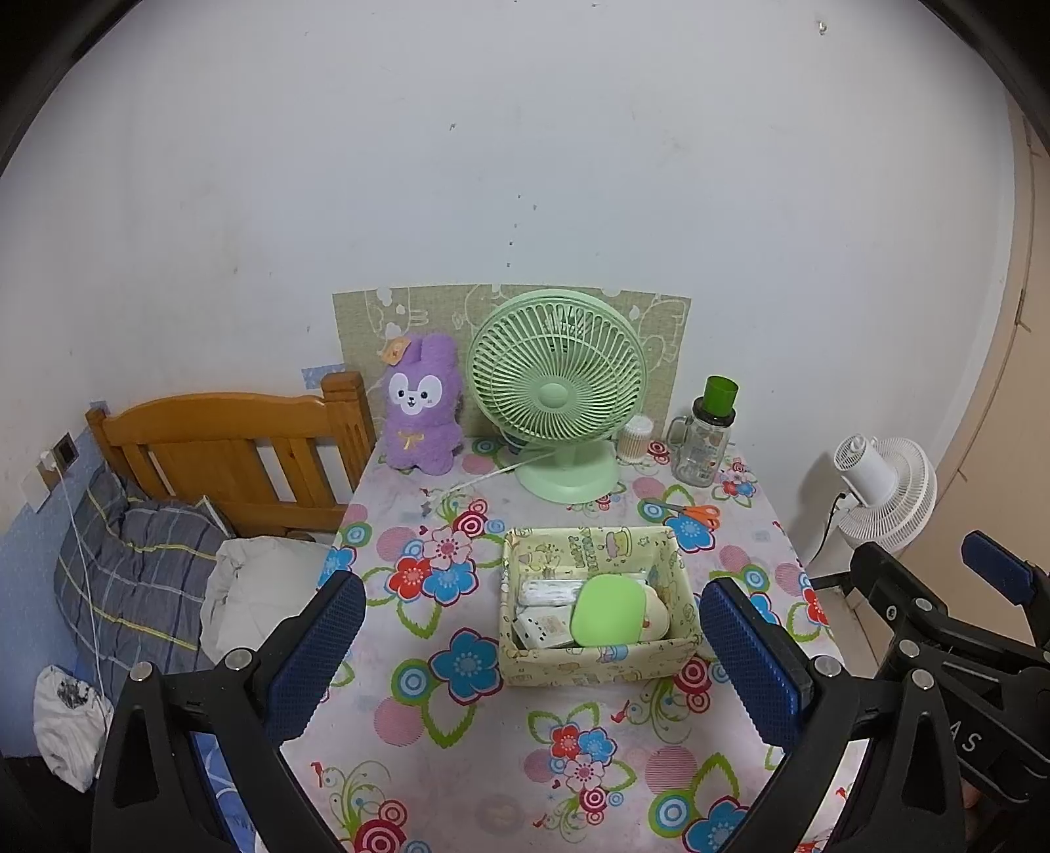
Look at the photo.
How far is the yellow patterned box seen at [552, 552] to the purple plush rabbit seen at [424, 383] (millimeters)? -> 330
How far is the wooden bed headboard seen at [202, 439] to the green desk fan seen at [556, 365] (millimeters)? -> 814
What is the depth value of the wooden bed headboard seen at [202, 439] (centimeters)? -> 69.1
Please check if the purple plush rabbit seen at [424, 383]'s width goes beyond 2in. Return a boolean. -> True
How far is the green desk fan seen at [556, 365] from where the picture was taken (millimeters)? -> 435
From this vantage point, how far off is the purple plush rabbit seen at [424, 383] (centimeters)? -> 60.8
